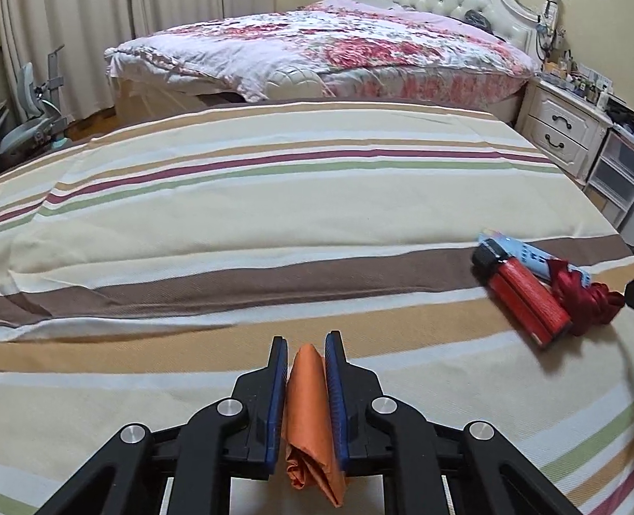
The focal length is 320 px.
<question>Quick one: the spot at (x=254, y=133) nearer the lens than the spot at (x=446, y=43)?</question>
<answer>yes</answer>
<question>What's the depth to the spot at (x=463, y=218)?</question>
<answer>206 mm</answer>
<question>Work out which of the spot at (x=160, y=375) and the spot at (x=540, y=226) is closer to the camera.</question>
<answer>the spot at (x=160, y=375)</answer>
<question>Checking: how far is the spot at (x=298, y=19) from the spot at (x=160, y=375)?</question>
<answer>1584 mm</answer>
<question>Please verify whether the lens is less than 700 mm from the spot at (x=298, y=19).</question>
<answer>no</answer>
